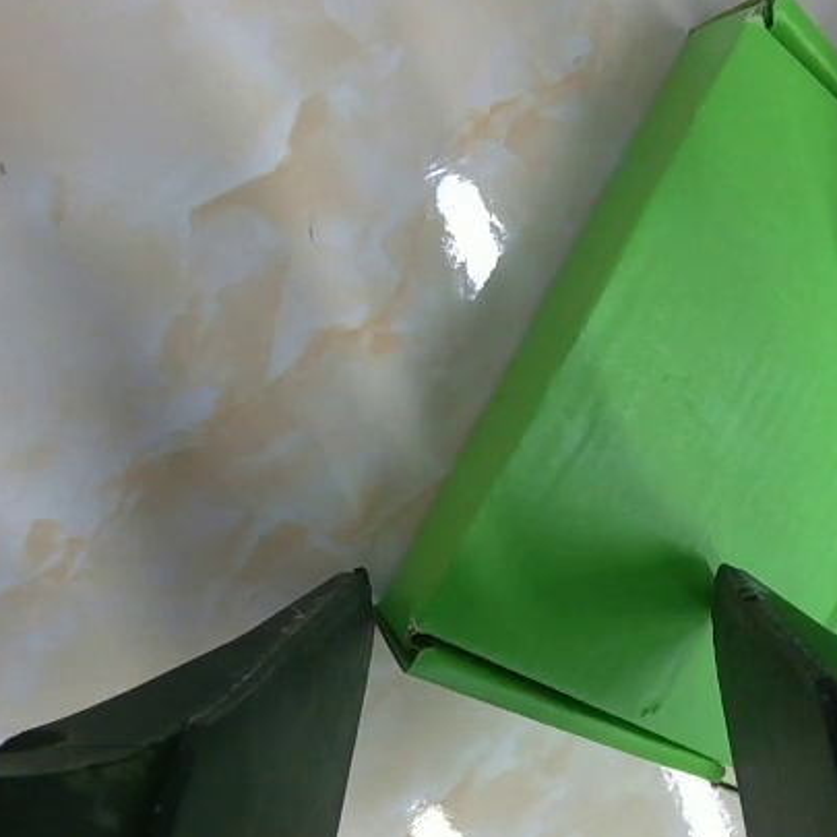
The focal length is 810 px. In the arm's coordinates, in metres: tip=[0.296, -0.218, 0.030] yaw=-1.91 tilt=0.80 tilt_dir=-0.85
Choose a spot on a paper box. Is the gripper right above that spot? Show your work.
Paper box: at (751, 404)
Spot straight below the gripper: (538, 590)
Error right in the picture: about 0.037 m
Error up in the picture: about 0.033 m
Picture right, in the arm's axes = (cos(yaw), sin(yaw)) = (cos(-1.91), sin(-1.91)) = (-0.333, -0.943)
Picture up, in the arm's axes = (-sin(yaw), cos(yaw)) = (0.943, -0.333)
Move = error right * picture right + error up * picture up = 0.037 * (-0.333, -0.943) + 0.033 * (0.943, -0.333) = (0.019, -0.046) m
Goal = tip + move = (0.296, -0.218) + (0.019, -0.046) = (0.315, -0.264) m
Length of the move = sqrt(0.019^2 + (-0.046)^2) = 0.050 m
Lined up (within 0.02 m)? 0.050 >= 0.02, so no
